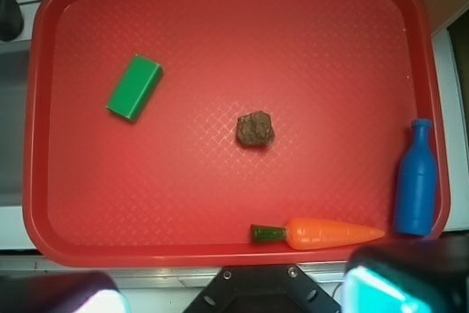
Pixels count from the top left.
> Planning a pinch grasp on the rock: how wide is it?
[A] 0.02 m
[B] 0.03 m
[B] 0.03 m
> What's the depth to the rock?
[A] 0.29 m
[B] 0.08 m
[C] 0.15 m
[A] 0.29 m
